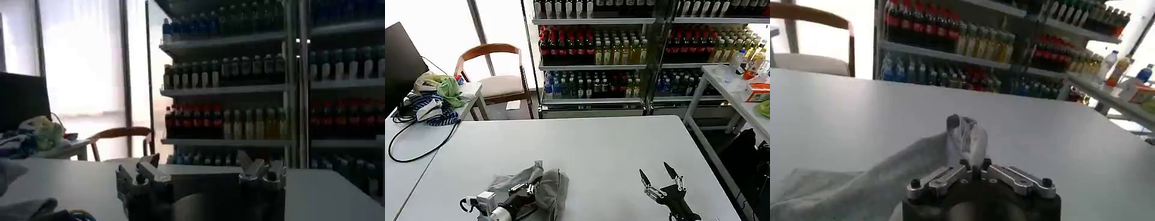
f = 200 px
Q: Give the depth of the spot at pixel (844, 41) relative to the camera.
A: about 1.60 m
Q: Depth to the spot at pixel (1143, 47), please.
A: about 2.13 m
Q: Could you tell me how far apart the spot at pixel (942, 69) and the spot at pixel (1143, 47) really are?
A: about 2.24 m
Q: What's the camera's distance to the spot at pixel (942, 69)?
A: about 1.44 m
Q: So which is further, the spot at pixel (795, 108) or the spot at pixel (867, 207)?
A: the spot at pixel (795, 108)
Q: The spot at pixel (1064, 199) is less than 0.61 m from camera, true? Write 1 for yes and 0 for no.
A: 1
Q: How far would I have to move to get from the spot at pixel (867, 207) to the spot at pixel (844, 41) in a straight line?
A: about 1.77 m
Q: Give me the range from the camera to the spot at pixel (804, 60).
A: about 1.20 m
